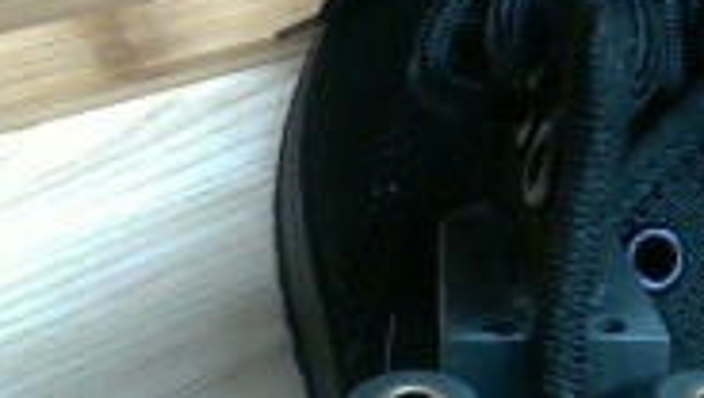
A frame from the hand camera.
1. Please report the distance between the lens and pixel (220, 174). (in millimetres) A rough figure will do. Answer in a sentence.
I'd estimate 196 mm.
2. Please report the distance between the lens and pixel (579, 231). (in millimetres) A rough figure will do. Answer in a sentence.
I'd estimate 80 mm.
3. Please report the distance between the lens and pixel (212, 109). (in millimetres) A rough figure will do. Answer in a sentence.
I'd estimate 206 mm.
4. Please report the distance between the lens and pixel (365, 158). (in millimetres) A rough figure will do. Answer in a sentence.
I'd estimate 128 mm.
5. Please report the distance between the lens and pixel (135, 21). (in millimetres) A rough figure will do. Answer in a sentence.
I'd estimate 208 mm.
